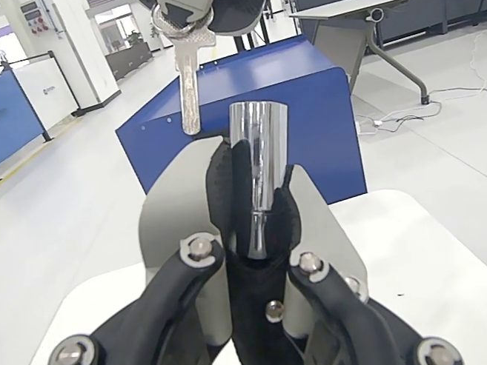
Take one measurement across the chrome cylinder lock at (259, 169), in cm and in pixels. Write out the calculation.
Actual size ≈ 5.2 cm
Opposite edges: (259, 101), (259, 259)
Apparent size = 259 - 101 = 158 px
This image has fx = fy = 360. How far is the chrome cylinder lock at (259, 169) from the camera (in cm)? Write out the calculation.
Depth = focal length · actual size / apparent size = 360 · 5.2 / 158 = 11.8 cm
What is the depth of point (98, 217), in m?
2.39
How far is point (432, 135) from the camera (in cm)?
209.8
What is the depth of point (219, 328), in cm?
9.5
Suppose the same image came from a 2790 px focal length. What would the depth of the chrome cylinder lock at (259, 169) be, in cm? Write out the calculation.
Depth = focal length · actual size / apparent size = 2790 · 5.2 / 158 = 91.8 cm
